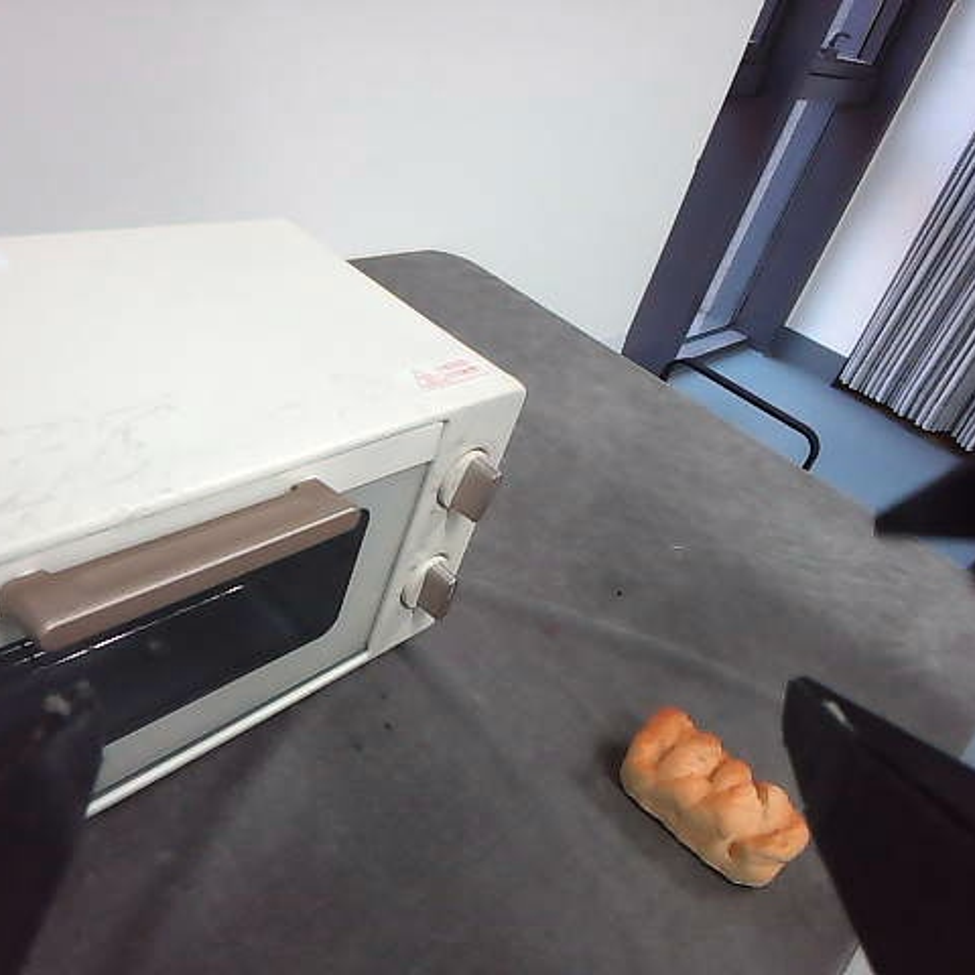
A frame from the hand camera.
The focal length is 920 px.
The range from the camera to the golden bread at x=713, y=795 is 51 cm.
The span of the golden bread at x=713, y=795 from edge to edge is 6 cm.
